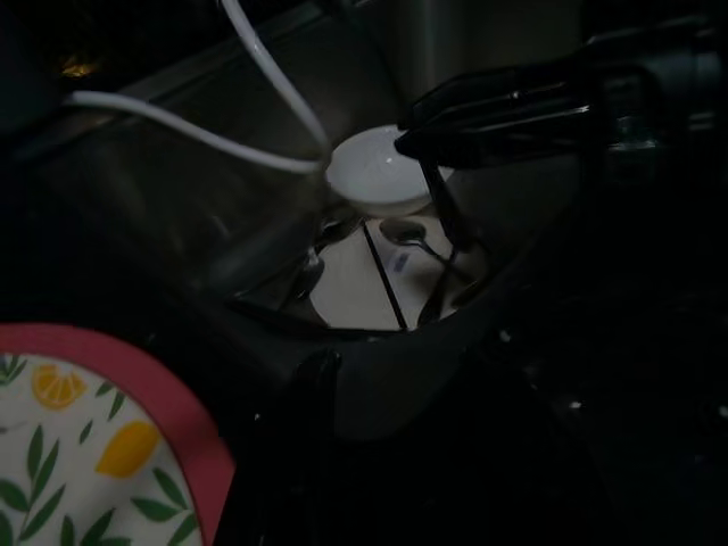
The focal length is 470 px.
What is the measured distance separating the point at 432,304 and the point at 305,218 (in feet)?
0.592

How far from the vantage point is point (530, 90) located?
167mm

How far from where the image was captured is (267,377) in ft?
0.529

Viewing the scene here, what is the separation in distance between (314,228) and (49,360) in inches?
14.56

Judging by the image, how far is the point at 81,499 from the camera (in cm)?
12.1

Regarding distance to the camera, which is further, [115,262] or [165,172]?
[165,172]

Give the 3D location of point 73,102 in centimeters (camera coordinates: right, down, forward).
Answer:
(-22.4, -12.8, 34.5)

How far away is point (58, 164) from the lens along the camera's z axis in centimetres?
33.1

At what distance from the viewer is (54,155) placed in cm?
33.1

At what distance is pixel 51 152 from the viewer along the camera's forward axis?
0.330m

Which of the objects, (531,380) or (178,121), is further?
(178,121)

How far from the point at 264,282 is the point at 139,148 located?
168 millimetres

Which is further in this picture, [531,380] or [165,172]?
[165,172]

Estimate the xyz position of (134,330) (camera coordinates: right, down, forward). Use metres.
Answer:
(-0.088, 0.022, 0.172)

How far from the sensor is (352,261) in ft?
1.565

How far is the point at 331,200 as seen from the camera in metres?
0.519

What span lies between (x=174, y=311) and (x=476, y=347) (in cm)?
12.1

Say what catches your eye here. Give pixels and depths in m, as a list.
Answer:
- white bowl [382,178]: 0.505 m
